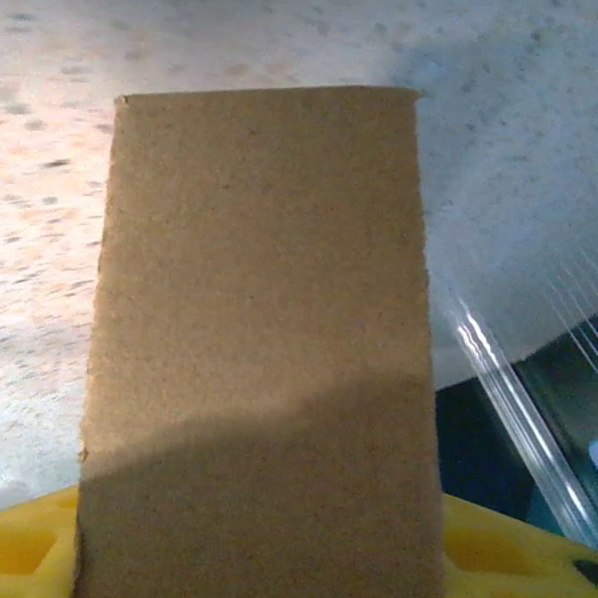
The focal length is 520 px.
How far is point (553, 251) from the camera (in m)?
0.318
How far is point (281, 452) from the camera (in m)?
0.059
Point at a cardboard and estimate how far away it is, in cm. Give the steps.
Position in the image: (260, 488)
Opposite edges: (89, 359), (429, 359)
Apparent span = 429 - 89 = 340 px
Physical span ≈ 4.1 cm
Depth = focal length · physical span / apparent span = 520 · 4.1 / 340 = 6.3 cm
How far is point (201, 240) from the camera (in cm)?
6.5
